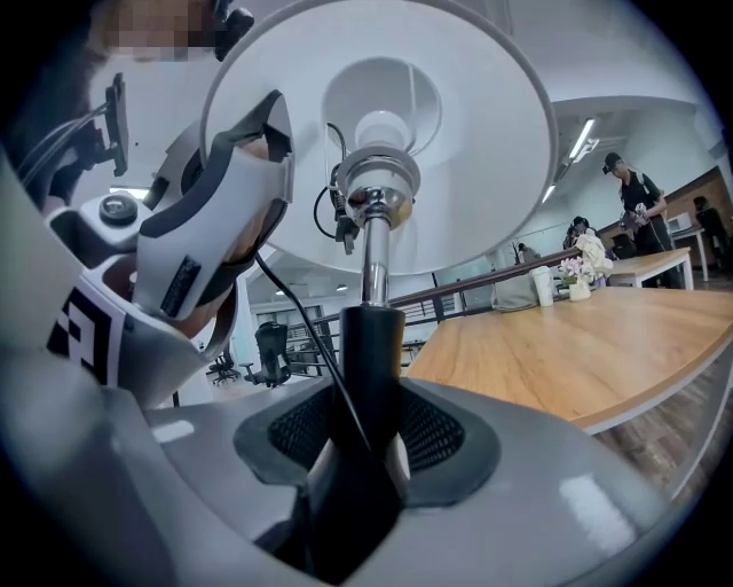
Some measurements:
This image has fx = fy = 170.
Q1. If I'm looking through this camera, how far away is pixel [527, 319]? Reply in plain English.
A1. Around 0.547 metres.

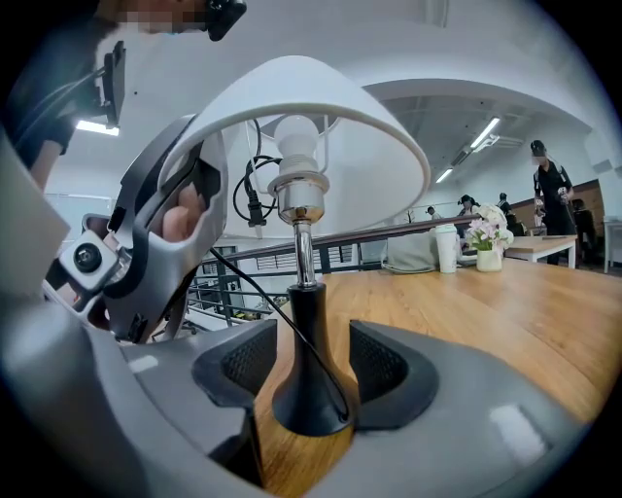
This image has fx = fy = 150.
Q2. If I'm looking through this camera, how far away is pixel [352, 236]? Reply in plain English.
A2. Around 0.815 metres.

